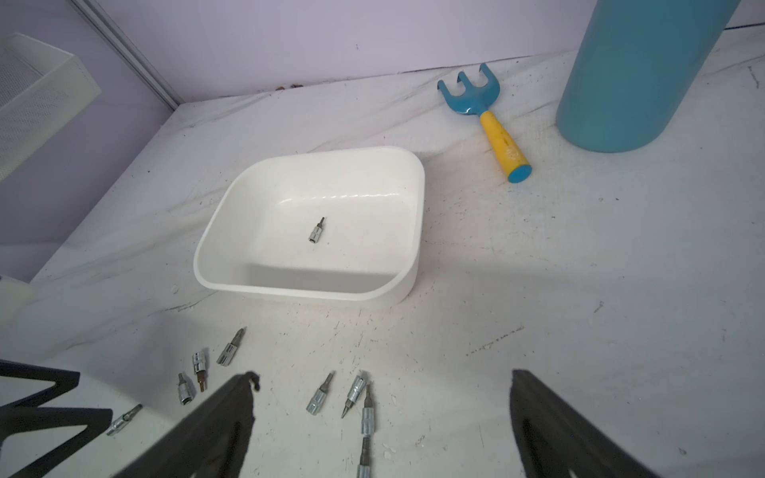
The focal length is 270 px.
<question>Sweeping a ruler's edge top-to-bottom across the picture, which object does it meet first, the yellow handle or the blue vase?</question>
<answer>The blue vase.</answer>
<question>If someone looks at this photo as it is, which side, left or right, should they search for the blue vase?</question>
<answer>Right.</answer>
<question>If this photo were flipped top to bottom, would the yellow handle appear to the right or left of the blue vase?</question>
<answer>Left.</answer>
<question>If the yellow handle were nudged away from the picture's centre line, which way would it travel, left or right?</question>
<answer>Right.</answer>
